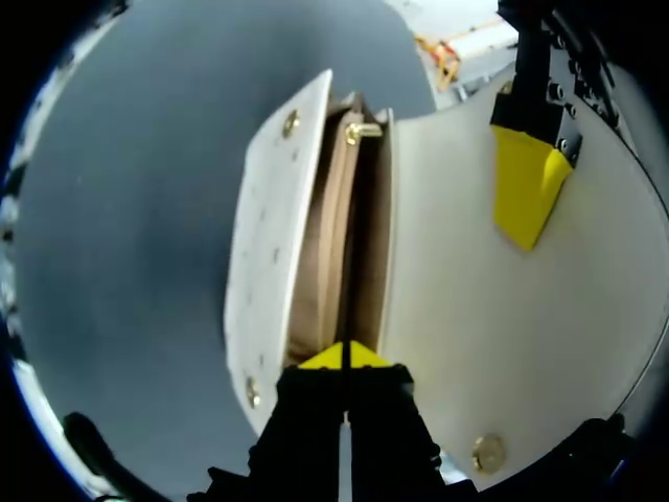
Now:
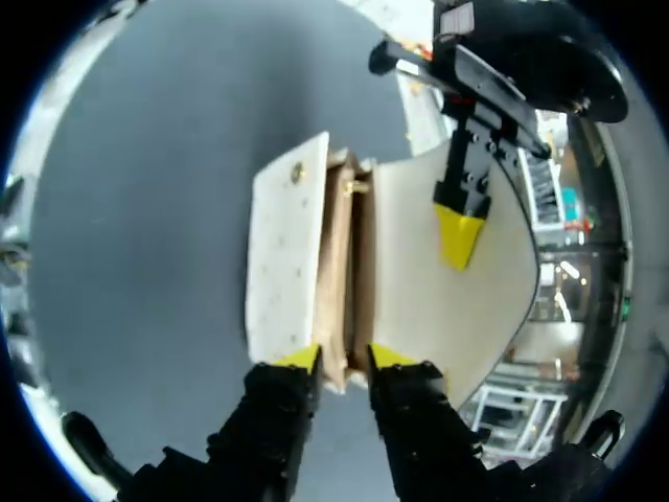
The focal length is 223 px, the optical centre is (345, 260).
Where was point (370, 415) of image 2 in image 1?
hidden
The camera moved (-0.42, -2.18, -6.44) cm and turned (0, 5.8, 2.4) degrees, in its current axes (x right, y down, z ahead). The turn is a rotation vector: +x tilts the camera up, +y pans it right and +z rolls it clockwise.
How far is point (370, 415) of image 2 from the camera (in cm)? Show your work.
Same point in image 1: hidden, so can't triangulate
Estimated depth: about 36.0 cm
